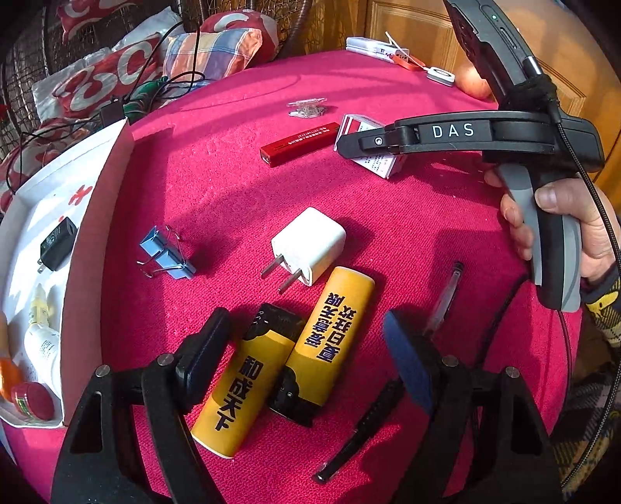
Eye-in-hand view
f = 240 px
what depth is the white charger plug at column 311, row 244 at
[inches] Answer in JSON.
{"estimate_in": 4.4}
From this vantage point, how far off is the black pen at column 373, row 423? [inches] Answer in JSON.
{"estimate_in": 3.4}
If you measured from the camera, would the spot at column 257, row 310 or the spot at column 317, row 164 be closer? Answer in JSON.
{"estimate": "spot at column 257, row 310"}
distance from camera to the spot at column 287, row 114? [inches] Answer in JSON.
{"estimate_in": 8.9}
How far is the spot at column 237, row 251 from where the picture was taken? [inches] Answer in JSON.
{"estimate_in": 5.4}
Tell me the distance between the camera and the spot at column 388, row 437. [inches] Answer in JSON.
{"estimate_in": 3.3}
distance camera the spot at column 450, row 280
[inches] Answer in JSON.
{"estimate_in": 5.0}
